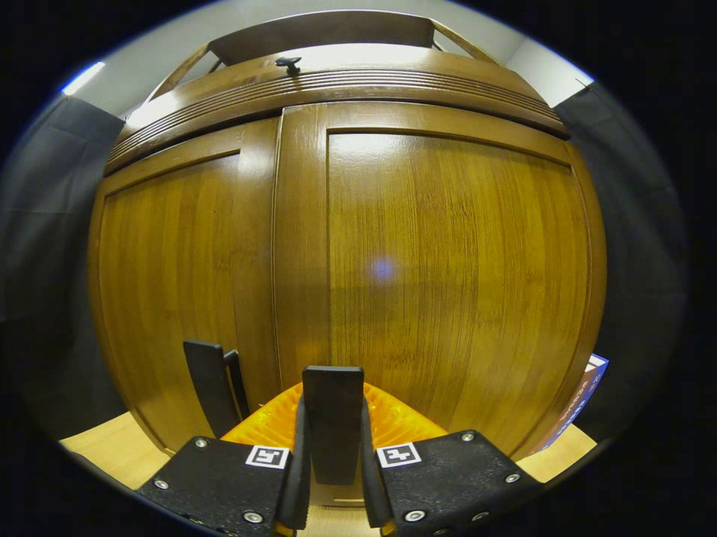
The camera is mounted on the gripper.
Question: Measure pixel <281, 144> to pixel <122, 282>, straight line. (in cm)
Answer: 22.7 cm

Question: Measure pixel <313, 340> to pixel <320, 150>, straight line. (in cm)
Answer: 14.1 cm

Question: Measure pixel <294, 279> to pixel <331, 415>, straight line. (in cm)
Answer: 9.3 cm

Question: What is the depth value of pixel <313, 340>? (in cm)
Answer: 14.2 cm

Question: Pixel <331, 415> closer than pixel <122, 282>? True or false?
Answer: true

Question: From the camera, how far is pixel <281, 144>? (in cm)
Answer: 14.1 cm

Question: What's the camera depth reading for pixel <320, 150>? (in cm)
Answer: 14.0 cm

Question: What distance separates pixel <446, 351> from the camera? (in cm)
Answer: 14.1 cm

